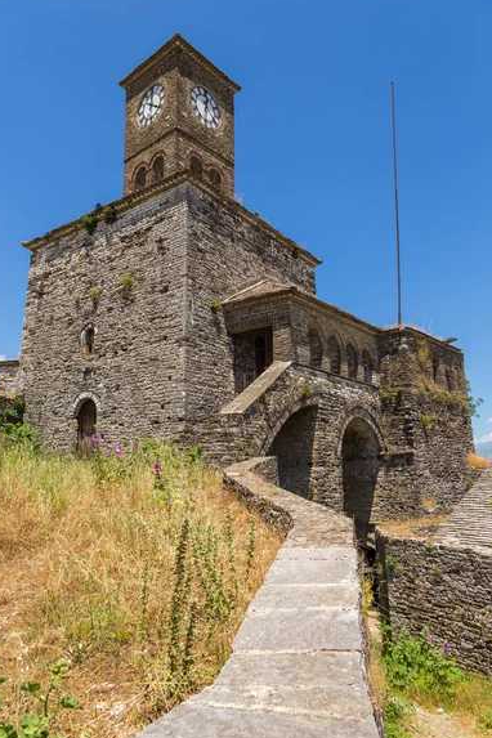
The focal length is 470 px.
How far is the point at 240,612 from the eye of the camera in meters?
2.89

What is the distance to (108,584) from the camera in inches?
126

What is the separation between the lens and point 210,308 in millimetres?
13577

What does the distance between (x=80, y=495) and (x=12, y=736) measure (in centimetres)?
370

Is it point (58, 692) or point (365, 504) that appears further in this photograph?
point (365, 504)

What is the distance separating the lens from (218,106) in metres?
18.4

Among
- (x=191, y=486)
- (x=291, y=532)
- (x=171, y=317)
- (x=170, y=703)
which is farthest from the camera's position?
(x=171, y=317)

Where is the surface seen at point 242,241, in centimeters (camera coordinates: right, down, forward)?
(-11, -419, 1540)

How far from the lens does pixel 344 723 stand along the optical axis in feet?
5.05

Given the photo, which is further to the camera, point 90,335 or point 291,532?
point 90,335

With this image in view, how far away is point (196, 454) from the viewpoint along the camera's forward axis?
10620 mm

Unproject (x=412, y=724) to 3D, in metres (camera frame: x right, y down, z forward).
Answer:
(2.76, 5.88, 7.74)

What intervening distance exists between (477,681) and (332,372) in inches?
322

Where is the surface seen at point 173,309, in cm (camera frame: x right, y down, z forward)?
(-202, -165, 1300)

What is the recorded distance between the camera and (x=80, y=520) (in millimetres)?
4463

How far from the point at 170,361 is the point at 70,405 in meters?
4.60

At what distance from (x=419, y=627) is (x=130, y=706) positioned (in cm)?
1071

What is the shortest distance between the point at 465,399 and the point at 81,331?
16.4 m

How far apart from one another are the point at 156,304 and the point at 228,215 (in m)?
3.90

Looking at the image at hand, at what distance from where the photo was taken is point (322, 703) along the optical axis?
1671 mm

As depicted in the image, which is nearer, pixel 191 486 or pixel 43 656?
pixel 43 656

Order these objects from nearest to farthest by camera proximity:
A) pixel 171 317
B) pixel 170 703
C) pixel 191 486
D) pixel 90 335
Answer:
pixel 170 703 → pixel 191 486 → pixel 171 317 → pixel 90 335

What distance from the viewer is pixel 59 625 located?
9.24 feet
